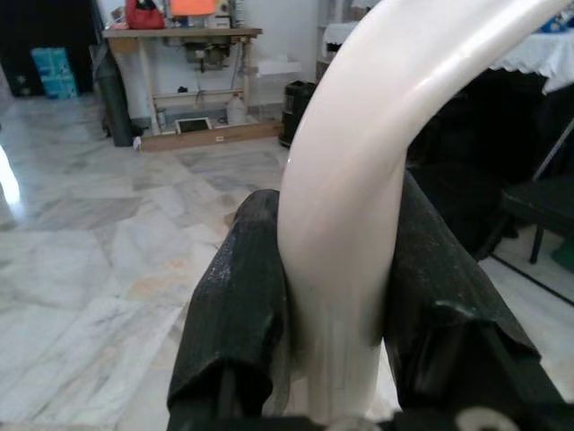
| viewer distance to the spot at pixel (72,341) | 40.1 inches. |
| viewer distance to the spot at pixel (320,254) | 2.4 inches. |
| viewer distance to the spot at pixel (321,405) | 3.1 inches. |
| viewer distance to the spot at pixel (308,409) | 3.1 inches. |
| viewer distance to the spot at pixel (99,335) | 41.0 inches. |
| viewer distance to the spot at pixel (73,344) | 39.9 inches. |
